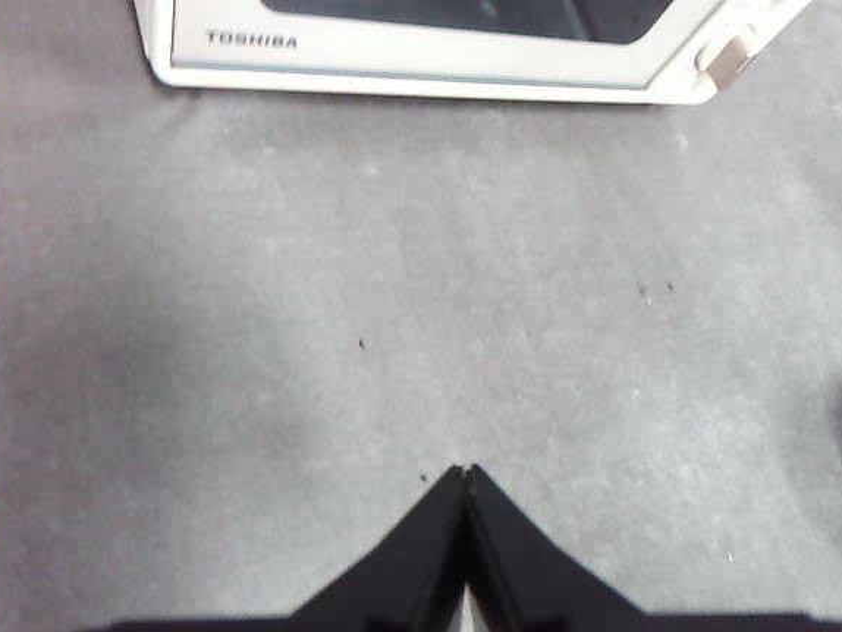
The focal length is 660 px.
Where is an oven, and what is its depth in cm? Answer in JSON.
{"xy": [423, 52], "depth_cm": 34.3}
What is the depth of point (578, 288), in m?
0.40
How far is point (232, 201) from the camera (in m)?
0.33
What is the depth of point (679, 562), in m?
0.36
